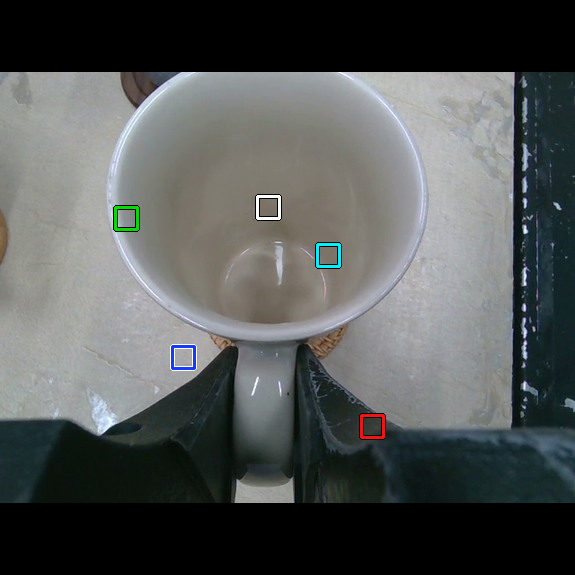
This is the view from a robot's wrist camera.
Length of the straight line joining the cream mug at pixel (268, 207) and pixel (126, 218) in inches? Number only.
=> 2.8
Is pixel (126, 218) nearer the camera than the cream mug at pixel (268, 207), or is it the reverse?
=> pixel (126, 218)
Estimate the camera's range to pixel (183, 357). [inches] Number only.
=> 9.4
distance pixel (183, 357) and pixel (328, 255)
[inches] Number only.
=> 4.7
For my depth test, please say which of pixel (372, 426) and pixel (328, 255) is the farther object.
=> pixel (328, 255)
